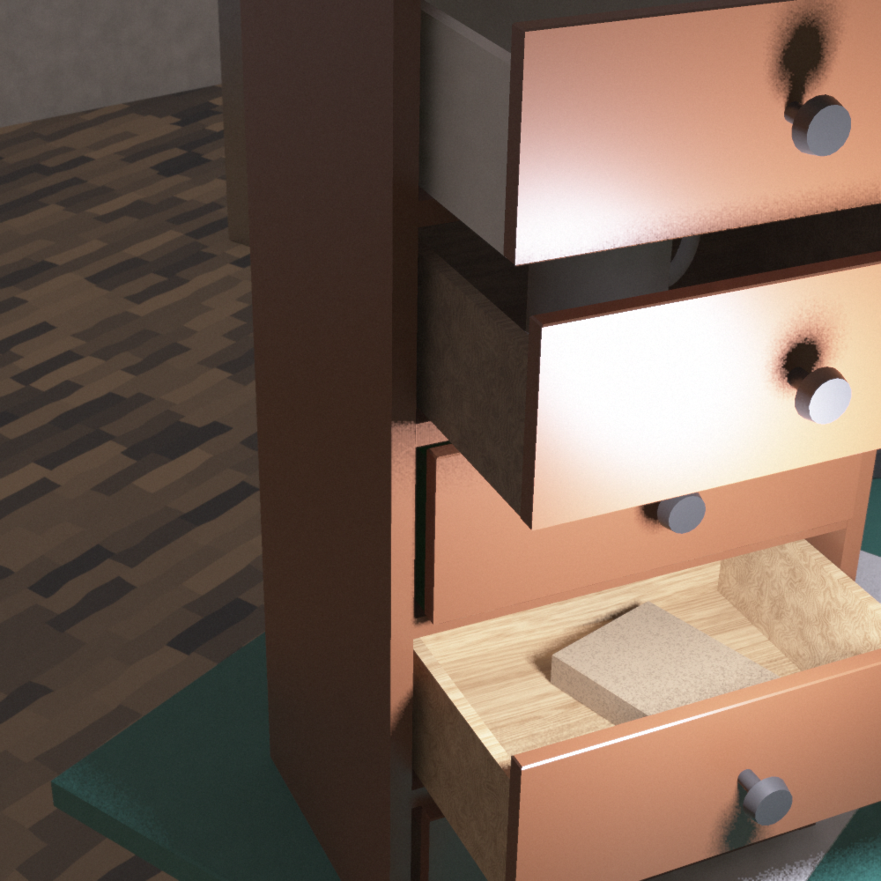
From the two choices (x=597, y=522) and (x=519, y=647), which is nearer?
(x=597, y=522)

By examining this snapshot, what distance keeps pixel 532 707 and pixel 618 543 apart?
15.7cm

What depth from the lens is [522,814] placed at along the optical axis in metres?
0.890

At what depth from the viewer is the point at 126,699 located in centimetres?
248.5

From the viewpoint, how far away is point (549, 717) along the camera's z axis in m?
1.076

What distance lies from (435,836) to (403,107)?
0.449 metres

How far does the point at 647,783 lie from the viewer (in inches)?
36.22

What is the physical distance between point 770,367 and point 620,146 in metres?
0.137

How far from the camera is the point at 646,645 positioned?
1104 millimetres

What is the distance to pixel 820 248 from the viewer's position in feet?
3.328

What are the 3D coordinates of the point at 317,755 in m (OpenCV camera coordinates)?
(-0.081, 0.208, 1.139)

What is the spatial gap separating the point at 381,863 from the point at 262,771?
21.2 cm

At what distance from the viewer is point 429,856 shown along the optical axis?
3.392 feet

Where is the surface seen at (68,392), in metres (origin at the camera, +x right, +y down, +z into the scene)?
(-0.712, -0.092, 3.301)

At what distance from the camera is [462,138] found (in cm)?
79.7

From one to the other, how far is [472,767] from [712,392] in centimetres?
26.4

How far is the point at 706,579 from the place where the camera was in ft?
3.910

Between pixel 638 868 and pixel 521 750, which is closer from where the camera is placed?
pixel 638 868

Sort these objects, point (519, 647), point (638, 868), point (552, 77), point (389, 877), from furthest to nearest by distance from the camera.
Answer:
1. point (519, 647)
2. point (389, 877)
3. point (638, 868)
4. point (552, 77)

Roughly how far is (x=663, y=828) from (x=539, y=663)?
0.662 ft

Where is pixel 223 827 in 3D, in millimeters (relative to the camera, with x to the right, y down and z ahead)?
(-150, 268, 1192)

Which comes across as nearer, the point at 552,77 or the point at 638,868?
the point at 552,77

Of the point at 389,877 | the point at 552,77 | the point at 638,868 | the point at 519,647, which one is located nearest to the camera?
the point at 552,77
